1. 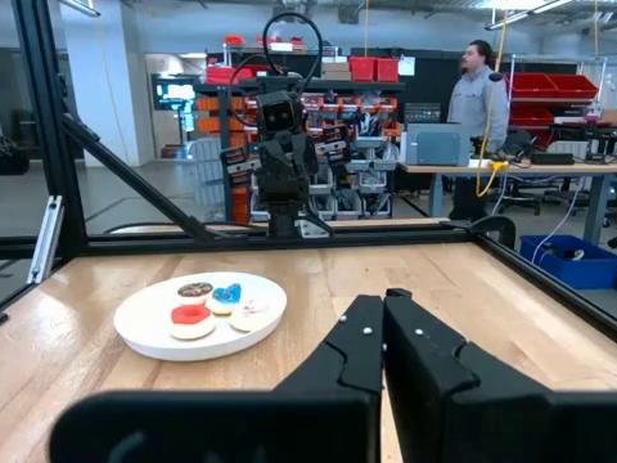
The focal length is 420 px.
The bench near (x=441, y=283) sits 2.0 feet from the camera.
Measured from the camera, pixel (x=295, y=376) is 0.2 feet away.
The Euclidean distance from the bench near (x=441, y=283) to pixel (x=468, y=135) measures 5.4 feet.
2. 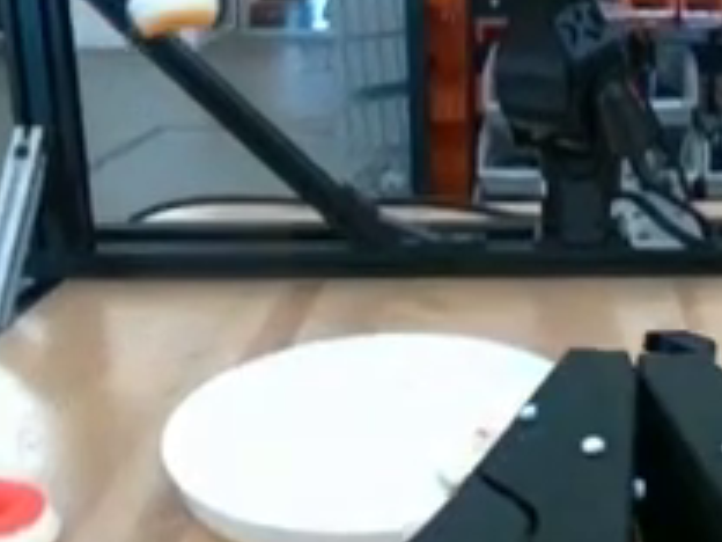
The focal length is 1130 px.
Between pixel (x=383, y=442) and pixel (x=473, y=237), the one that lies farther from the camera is pixel (x=473, y=237).
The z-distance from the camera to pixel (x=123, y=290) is 2.6 feet.
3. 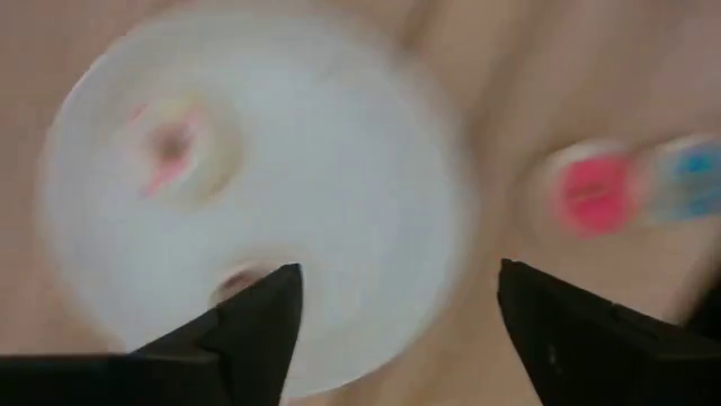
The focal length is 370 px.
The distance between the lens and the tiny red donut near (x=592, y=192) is 0.6 feet.
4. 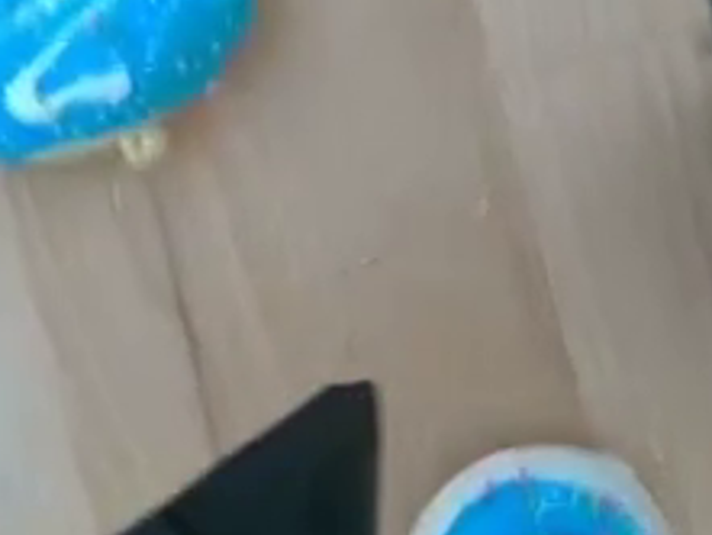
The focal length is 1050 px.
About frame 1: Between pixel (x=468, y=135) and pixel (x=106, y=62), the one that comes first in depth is pixel (x=468, y=135).
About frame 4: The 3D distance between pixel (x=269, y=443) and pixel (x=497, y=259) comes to 0.3 feet.
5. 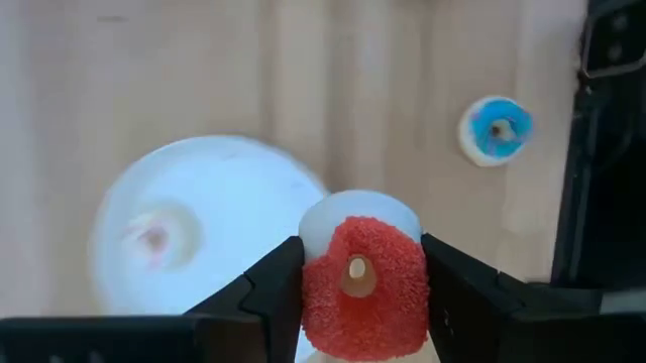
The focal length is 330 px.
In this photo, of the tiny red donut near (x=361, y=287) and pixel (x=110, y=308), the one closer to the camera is the tiny red donut near (x=361, y=287).
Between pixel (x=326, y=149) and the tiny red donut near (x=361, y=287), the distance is 0.6 feet.
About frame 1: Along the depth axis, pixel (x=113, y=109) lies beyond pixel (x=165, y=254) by 12.8 feet.
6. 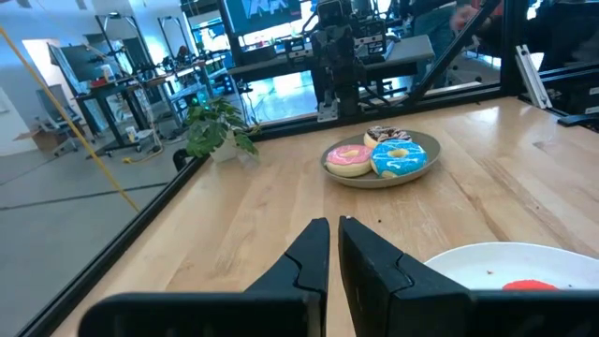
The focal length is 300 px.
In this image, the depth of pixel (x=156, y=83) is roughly 11.9 feet.
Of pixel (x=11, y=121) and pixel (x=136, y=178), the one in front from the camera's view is pixel (x=136, y=178).
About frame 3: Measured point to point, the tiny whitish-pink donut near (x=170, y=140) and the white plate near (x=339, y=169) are 0.3 feet apart.
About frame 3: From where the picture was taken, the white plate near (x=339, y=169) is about 0.6 feet away.
